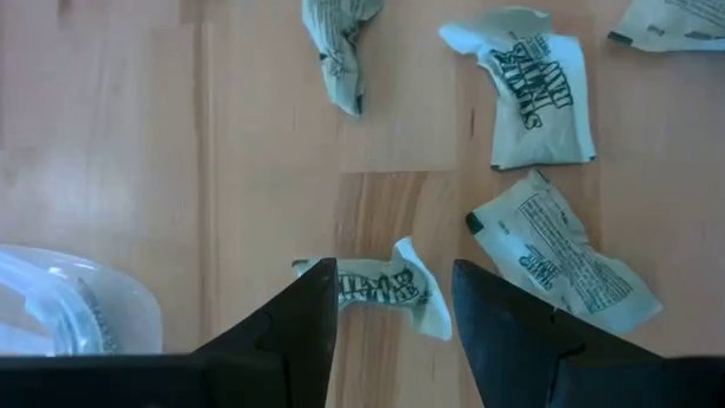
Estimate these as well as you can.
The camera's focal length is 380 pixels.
Of the spot at 116,152 and the spot at 425,275, the one with the larger depth is the spot at 116,152.
From where the picture was taken, the spot at 672,294 is about 4.5 in away.
The distance of the spot at 575,297 from the spot at 523,261 is about 0.7 in.
In camera coordinates, the spot at 523,261 has a depth of 4.7 in.
Seen from the camera, the spot at 575,297 lies at a depth of 4.5 in.
The spot at 691,154 sits 4.5 in from the camera.
In camera coordinates, the spot at 440,397 has a depth of 5.0 in.
